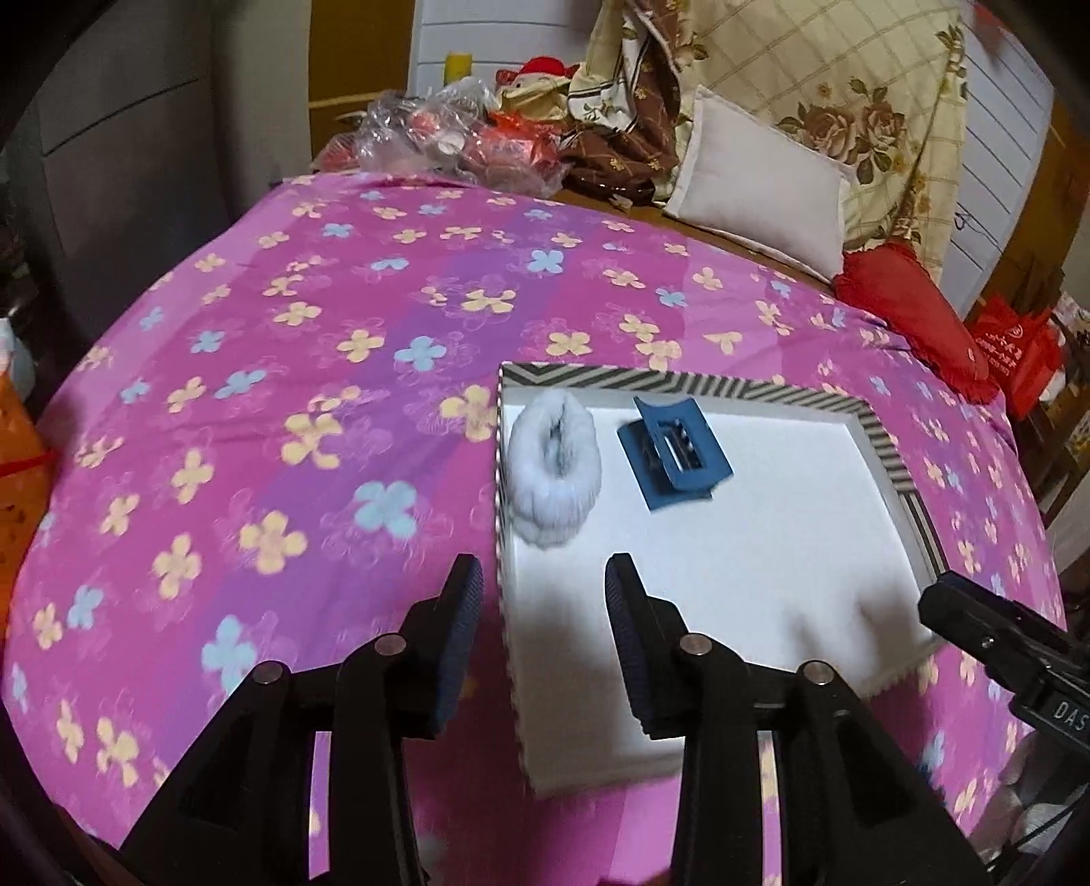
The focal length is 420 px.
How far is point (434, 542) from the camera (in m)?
0.213
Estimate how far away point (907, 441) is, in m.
0.341
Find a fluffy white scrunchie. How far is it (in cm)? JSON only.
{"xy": [555, 470], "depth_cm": 19.2}
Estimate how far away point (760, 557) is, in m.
0.232
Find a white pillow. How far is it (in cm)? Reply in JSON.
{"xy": [759, 180], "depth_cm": 62.3}
